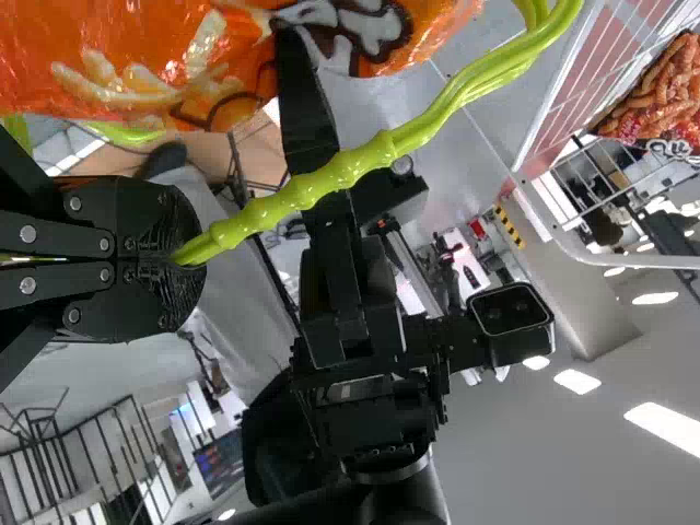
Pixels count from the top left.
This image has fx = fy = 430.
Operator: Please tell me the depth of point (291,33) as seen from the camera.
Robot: 17.5 centimetres
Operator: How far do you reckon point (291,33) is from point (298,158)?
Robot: 5.1 centimetres
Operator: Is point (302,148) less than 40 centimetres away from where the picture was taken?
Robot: Yes
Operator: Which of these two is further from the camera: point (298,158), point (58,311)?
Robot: Point (298,158)
